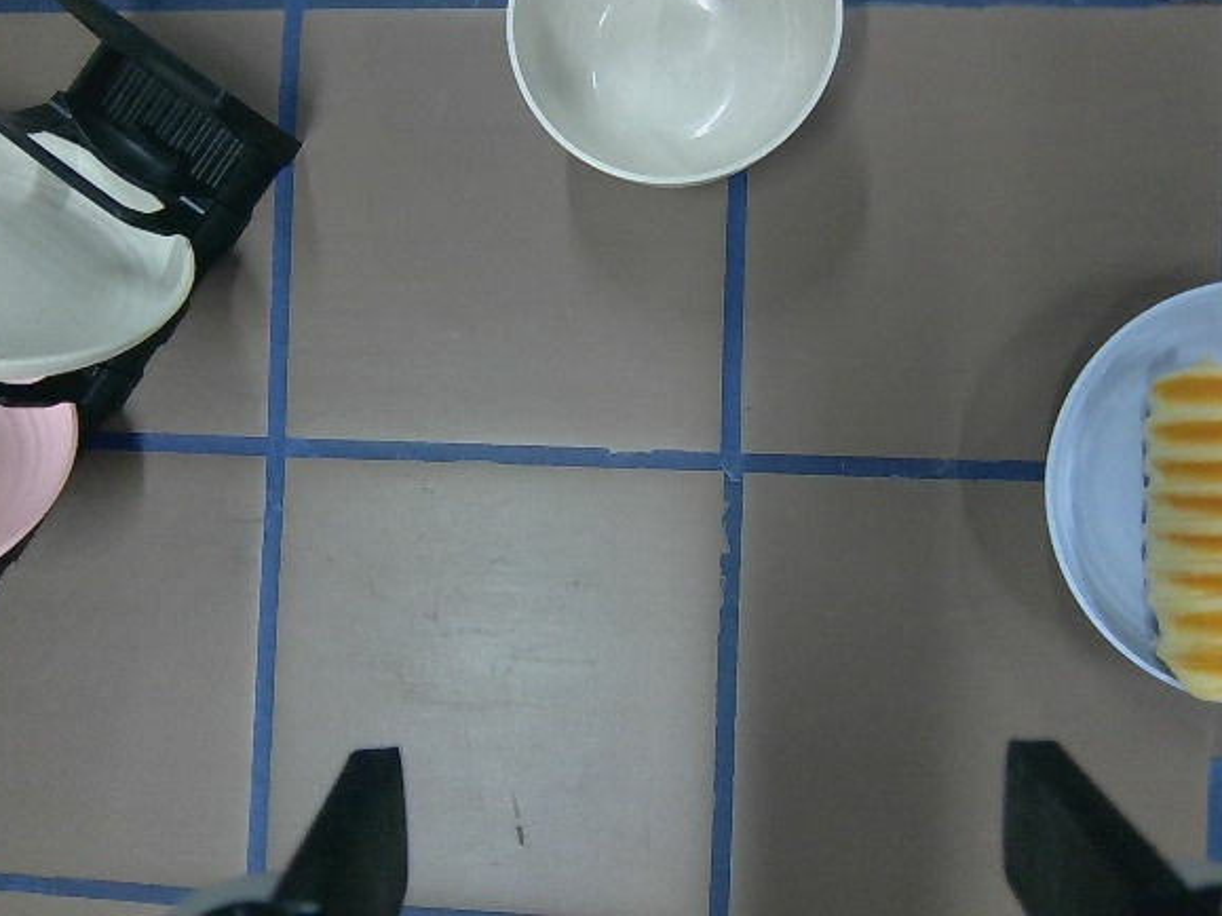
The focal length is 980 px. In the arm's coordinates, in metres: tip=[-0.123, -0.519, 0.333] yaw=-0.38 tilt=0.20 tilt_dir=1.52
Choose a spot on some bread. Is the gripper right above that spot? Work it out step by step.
Bread: pixel (1218, 539)
Spot straight below the gripper: (697, 574)
Offset right in the picture ≈ 0.231 m
Offset up in the picture ≈ 0.017 m
Picture right, in the arm's axes = (cos(yaw), sin(yaw)) = (cos(-0.38), sin(-0.38)) = (0.929, -0.371)
Picture up, in the arm's axes = (-sin(yaw), cos(yaw)) = (0.371, 0.929)
Move = offset right * picture right + offset up * picture up = 0.231 * (0.929, -0.371) + 0.017 * (0.371, 0.929) = (0.221, -0.070) m
Goal = tip + move = (-0.123, -0.519) + (0.221, -0.070) = (0.098, -0.589) m
Length of the move = sqrt(0.221^2 + (-0.070)^2) = 0.232 m
Lined up (within 0.02 m)? 0.232 >= 0.02, so no
